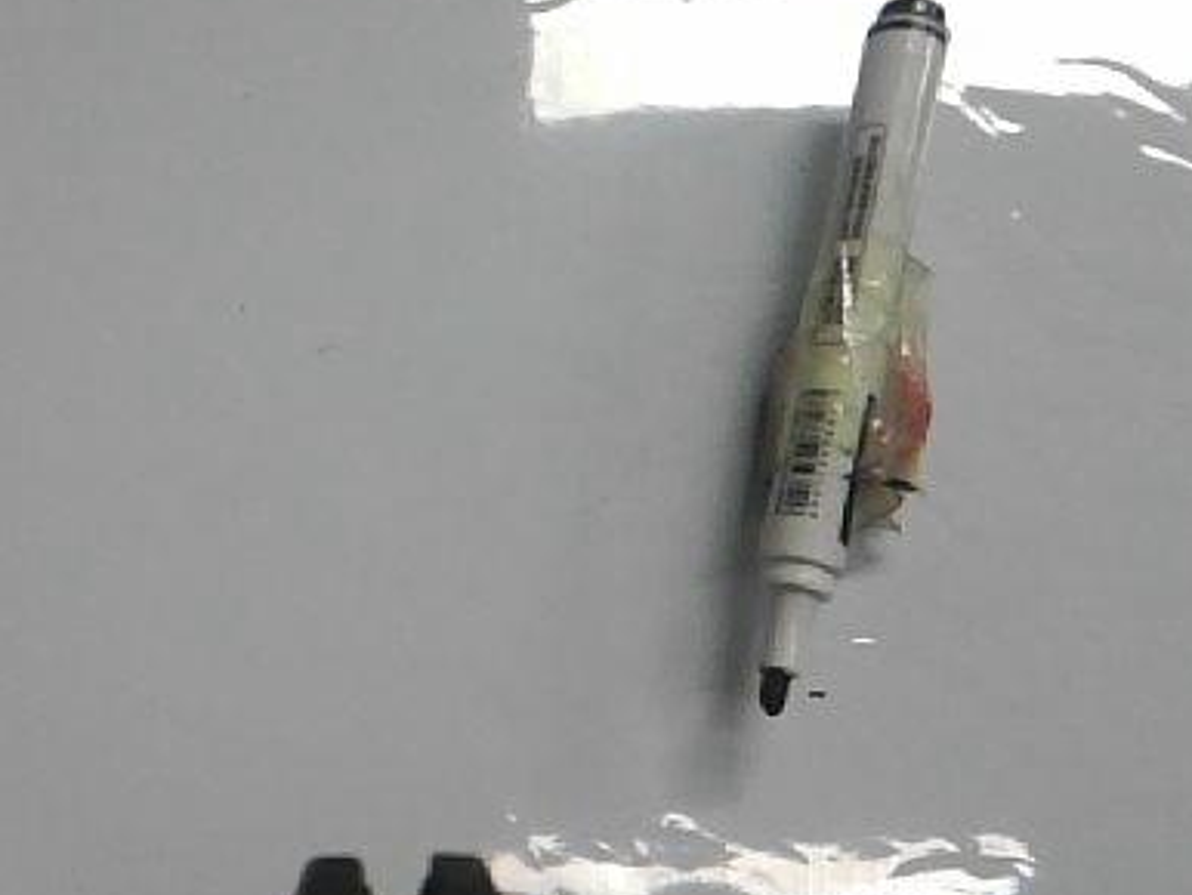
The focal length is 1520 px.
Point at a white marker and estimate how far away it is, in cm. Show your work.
Location: (832, 396)
Endpoints: (830, 596), (884, 3)
Size in the image = √((884 - 830)² + (596 - 3)²) = 595 px
Actual size ≈ 11.3 cm
Depth = focal length · actual size / size in the image = 1520 · 11.3 / 595 = 28.9 cm
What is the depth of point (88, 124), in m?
0.306
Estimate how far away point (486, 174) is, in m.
0.304
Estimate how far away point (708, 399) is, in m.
0.290
